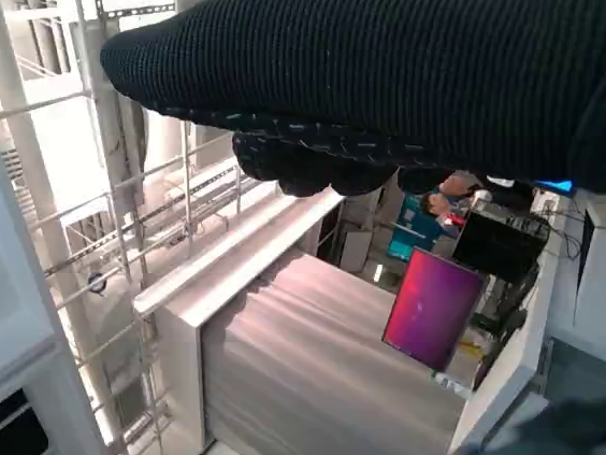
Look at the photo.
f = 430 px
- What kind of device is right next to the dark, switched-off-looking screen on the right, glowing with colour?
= Monitor
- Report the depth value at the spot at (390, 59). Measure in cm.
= 6.5
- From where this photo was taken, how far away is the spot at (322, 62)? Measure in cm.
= 6.9
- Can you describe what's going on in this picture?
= A dark, ribbed, glove-like shape reaches across the top of a tilted view of a bright indoor workspace. Below it are a pale wood-grain surface, a colourful monitor and a cluttered work area with cables. White metal bars and beams run along the left side.
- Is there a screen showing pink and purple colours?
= Yes, there is.
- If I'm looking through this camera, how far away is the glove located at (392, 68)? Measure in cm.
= 6.5
